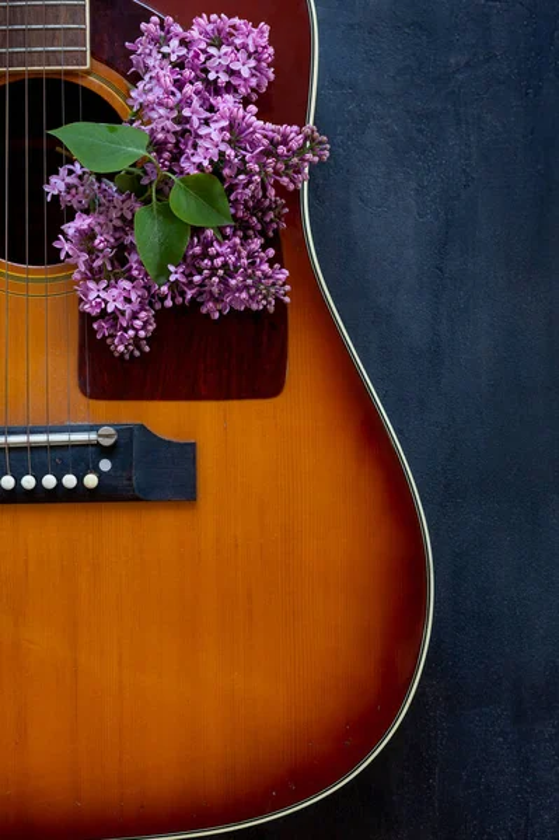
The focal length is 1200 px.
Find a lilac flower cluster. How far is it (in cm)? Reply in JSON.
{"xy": [191, 142], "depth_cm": 62.4}
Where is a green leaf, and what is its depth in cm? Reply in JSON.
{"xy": [102, 144], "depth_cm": 60.6}
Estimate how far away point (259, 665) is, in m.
0.635
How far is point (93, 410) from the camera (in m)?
0.642
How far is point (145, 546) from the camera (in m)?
0.636
